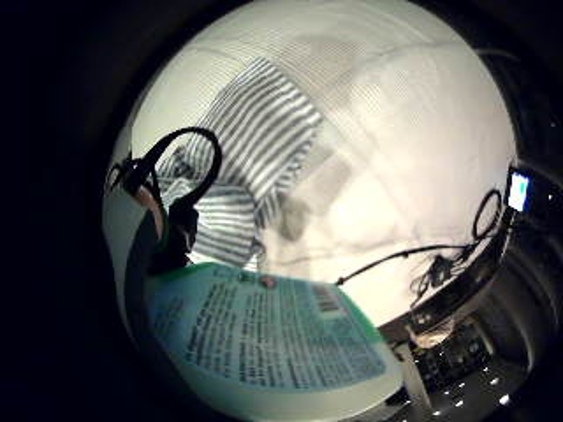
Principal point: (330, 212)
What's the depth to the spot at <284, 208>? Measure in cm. Roughly 20.5 centimetres from the viewpoint.
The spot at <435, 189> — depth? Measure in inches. Somewhere near 8.0 inches.
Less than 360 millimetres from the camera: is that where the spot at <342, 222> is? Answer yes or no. yes
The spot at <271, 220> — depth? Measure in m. Roughly 0.209 metres from the viewpoint.
